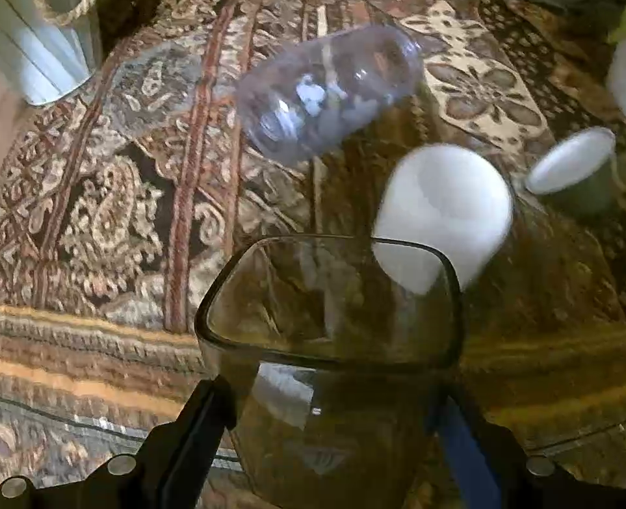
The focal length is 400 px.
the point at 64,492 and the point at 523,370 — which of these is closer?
the point at 64,492

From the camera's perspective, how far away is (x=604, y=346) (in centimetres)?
19.4

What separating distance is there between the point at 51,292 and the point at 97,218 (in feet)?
0.194

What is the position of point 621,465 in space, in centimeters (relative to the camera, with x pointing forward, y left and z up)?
(16.0, -18.4, -12.4)

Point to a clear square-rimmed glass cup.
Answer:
(335, 397)

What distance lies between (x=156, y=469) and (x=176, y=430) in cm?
1.4

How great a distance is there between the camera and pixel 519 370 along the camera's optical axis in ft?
0.627

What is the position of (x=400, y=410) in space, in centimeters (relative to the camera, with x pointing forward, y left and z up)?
(9.4, -2.2, -4.0)

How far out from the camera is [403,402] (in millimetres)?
94

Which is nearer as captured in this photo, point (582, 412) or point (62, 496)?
point (62, 496)

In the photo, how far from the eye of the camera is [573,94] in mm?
296

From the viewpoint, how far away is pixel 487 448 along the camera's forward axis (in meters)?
0.073

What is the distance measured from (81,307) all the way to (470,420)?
0.737 feet

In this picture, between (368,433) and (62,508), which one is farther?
(368,433)

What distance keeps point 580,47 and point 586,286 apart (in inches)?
11.87

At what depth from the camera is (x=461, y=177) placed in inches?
6.03

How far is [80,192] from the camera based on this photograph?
255mm

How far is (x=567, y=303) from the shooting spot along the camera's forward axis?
208 mm
